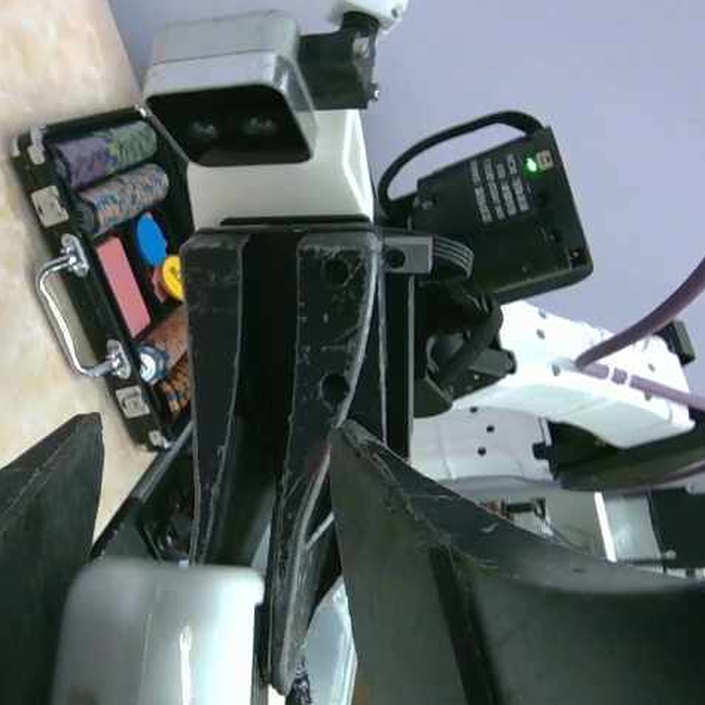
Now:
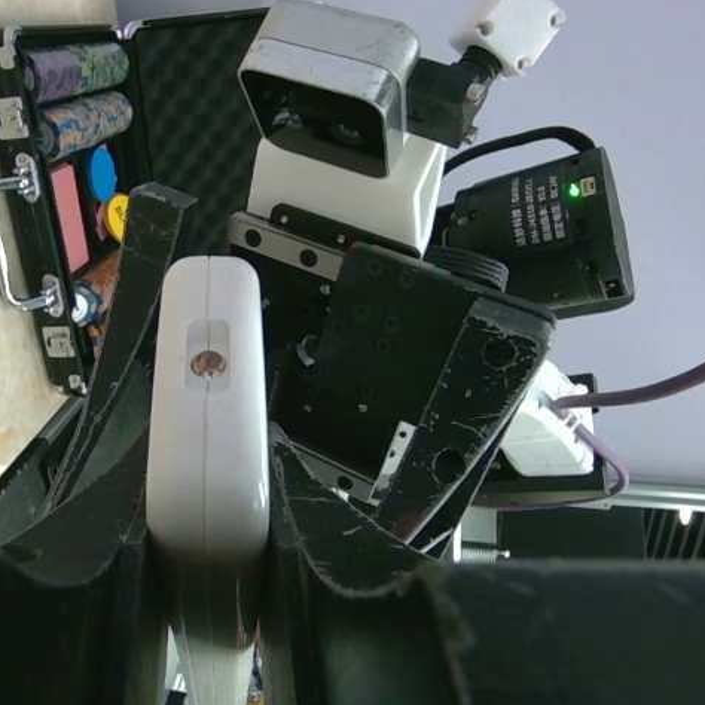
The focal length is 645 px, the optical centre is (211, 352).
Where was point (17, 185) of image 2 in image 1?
[66, 263]
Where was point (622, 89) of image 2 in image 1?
[661, 33]
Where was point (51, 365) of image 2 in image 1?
[130, 425]
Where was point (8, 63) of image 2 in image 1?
[39, 158]
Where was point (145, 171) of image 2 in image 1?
[189, 228]
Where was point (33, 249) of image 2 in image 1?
[94, 319]
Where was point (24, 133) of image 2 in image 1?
[64, 216]
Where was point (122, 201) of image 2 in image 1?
[175, 261]
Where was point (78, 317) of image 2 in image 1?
[147, 376]
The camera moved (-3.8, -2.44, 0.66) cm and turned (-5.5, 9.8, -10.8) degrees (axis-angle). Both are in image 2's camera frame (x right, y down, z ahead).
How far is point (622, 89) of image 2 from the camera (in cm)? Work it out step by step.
In image 1: (661, 33)
Lens distortion: too large to triangulate
Estimated depth ~ 67.3 cm
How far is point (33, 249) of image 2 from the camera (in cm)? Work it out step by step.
In image 1: (94, 319)
Lens distortion: small
Without the rotation = (94, 319) rotated by (5.5, -9.8, 10.8) degrees = (-11, 220)
Shift in x = -11 - 33 = -44 px
Pixels from centre = -11 - 211 = -222 px
Depth = (focal length * move right - pixels from centre * move ahead) / shift = (645 * (-3.8) - (-222) * 0.66) / (-44) = (-2451 - (-146.52)) / (-44) = -2304.48 / (-44) = 52.4 cm
